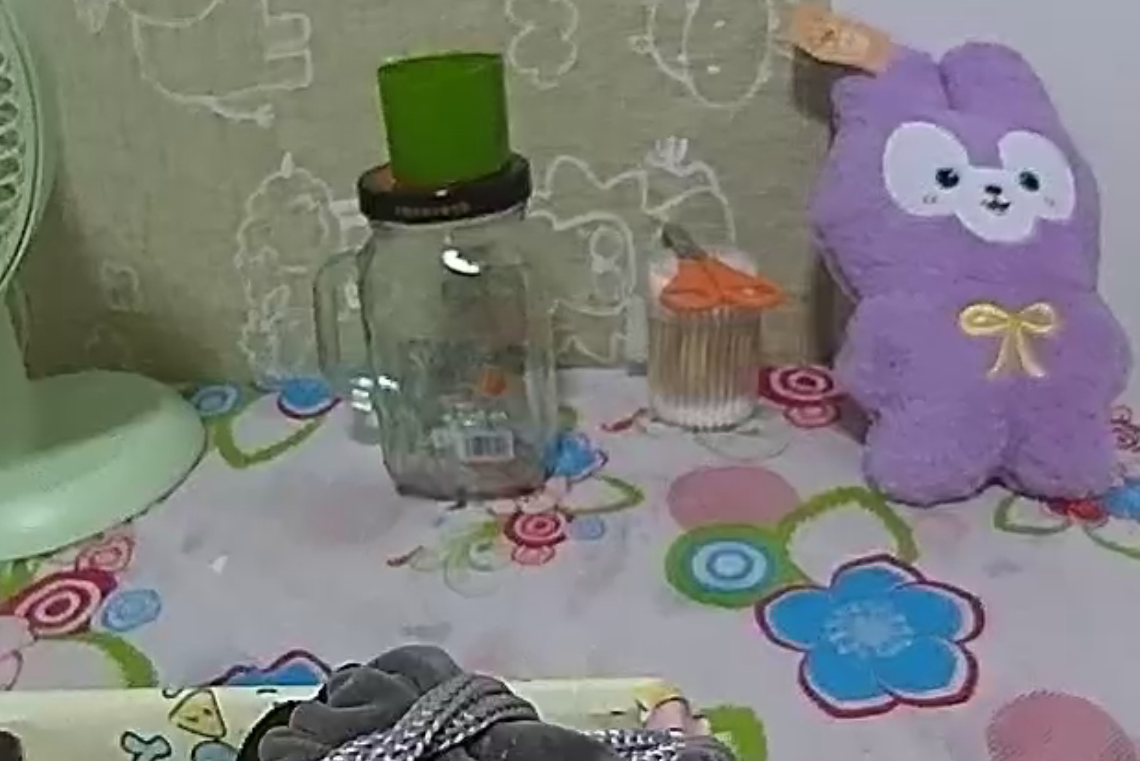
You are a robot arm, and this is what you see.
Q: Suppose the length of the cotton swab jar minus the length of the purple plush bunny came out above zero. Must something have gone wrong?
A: Yes.
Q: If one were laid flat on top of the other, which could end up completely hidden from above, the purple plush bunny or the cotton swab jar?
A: The cotton swab jar.
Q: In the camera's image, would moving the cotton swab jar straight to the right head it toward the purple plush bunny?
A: Yes.
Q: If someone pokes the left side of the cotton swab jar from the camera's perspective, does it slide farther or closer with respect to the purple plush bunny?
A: Closer.
